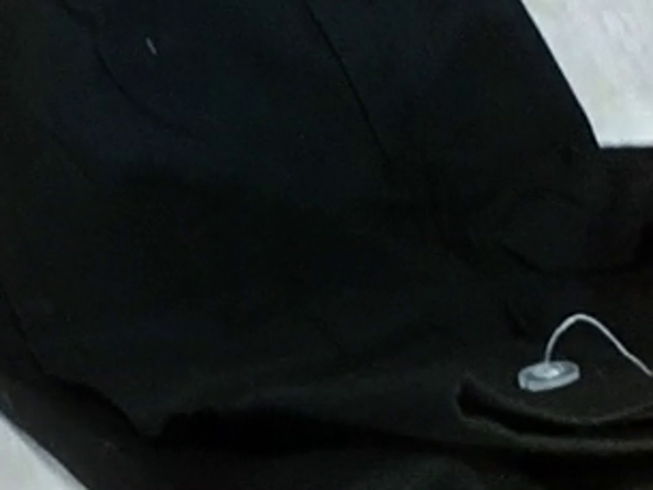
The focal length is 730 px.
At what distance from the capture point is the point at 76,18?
0.230m

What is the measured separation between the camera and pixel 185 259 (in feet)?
0.736

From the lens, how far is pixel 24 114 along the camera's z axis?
0.216m

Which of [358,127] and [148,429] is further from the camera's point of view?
[358,127]

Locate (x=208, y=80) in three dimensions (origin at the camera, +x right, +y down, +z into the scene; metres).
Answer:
(-0.040, -0.056, 0.241)

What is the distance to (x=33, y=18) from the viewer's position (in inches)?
8.88

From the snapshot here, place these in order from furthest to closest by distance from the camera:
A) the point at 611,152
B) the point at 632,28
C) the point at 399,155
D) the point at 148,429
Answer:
the point at 632,28
the point at 611,152
the point at 399,155
the point at 148,429

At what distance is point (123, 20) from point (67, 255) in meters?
0.084

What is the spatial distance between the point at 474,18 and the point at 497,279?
0.365ft

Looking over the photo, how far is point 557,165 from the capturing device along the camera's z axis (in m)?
0.285

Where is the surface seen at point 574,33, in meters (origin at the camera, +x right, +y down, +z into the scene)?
(0.118, -0.100, 0.322)

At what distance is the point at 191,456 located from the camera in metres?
0.169

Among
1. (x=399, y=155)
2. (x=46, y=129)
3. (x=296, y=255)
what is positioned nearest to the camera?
(x=46, y=129)

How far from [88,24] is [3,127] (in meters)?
0.047

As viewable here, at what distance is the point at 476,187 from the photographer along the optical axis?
0.269 meters

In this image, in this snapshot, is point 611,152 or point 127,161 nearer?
point 127,161

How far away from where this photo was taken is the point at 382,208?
25.4cm

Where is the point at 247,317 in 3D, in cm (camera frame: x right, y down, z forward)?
(-2.5, 2.3, 22.5)

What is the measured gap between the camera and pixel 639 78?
0.329 meters

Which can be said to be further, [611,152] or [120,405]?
[611,152]

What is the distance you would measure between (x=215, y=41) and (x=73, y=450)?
14.4cm

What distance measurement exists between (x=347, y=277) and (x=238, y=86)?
0.246ft

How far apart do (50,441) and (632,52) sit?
31.0 cm
